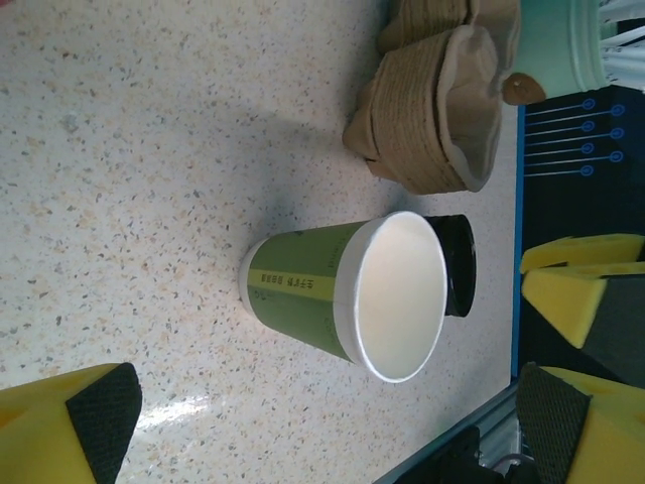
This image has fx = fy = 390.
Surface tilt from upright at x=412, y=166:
1 deg
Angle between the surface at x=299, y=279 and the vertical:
6 deg
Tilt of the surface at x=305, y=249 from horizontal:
84 deg
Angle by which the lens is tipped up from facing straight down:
46 deg
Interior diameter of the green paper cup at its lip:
8 centimeters
